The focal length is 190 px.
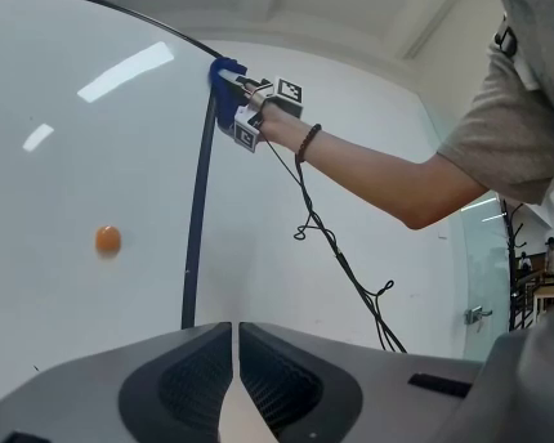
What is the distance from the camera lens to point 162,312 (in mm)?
219

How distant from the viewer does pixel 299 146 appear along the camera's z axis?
345mm

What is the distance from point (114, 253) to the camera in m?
0.183

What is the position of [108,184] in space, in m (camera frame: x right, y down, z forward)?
(-0.207, -0.049, 0.187)

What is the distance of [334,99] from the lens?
997mm

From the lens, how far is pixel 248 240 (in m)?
0.668

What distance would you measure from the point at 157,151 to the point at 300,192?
0.591m

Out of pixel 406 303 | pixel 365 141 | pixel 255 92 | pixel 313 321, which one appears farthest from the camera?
pixel 365 141

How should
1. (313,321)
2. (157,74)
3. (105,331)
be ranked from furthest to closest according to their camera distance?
(313,321) > (157,74) > (105,331)

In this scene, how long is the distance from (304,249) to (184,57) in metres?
0.670

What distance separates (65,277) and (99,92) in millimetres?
260

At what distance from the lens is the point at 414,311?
0.818 meters

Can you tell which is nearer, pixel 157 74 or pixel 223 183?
pixel 157 74

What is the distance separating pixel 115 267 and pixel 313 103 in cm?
108.9

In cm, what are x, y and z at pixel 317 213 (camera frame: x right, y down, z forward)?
(16.0, -3.3, 77.0)

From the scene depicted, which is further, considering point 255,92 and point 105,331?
point 255,92

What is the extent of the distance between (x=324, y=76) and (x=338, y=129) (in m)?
0.436

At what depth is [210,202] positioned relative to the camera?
2.170 feet

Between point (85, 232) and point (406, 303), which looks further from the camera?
point (406, 303)

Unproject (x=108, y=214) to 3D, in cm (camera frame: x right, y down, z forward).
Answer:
(-20.3, -1.0, 18.4)

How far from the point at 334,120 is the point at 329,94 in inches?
8.06

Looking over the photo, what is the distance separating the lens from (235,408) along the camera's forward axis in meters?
0.506

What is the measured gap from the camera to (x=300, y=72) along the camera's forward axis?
3.296ft
